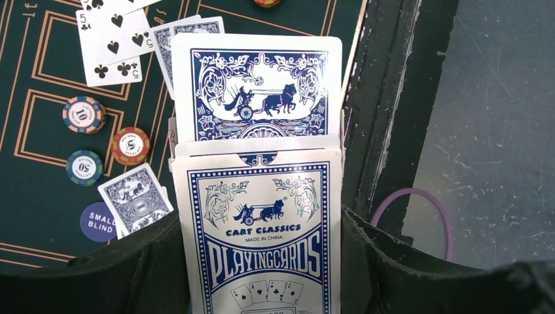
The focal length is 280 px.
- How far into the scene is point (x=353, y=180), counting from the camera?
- That's 35.2 cm.
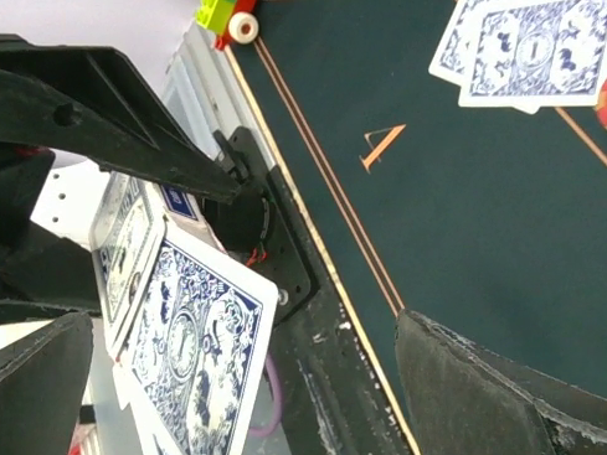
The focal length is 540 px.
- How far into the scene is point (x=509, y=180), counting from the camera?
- That's 33.5 cm.
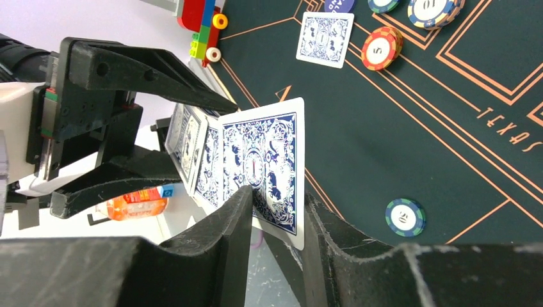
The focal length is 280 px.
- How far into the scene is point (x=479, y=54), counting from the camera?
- That's 23.9 cm.
